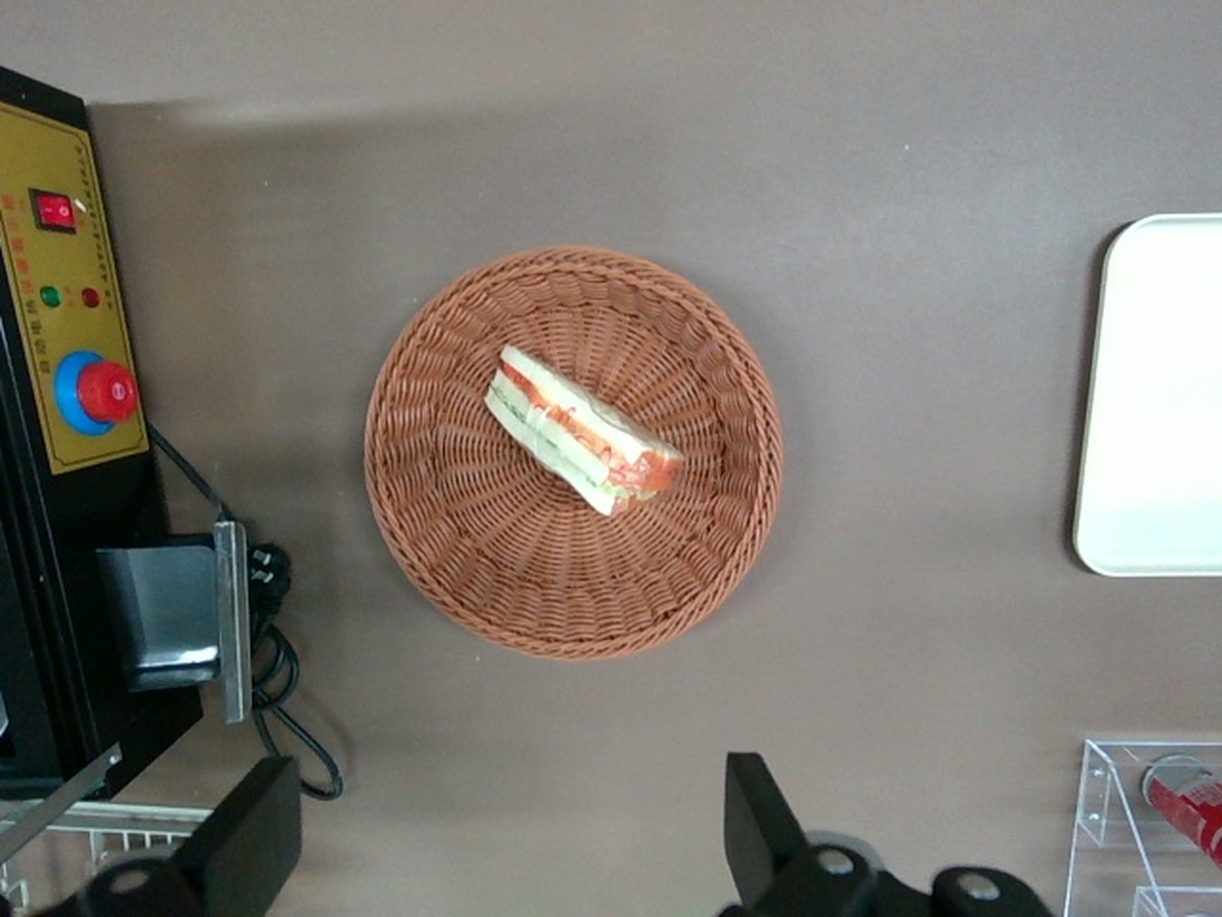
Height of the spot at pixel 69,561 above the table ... 108 mm
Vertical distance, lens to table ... 559 mm
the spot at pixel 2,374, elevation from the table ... 129 mm
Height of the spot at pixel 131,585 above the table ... 72 mm
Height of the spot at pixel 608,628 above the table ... 42 mm
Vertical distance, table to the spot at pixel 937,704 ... 0 mm
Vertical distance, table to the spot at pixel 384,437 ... 50 mm
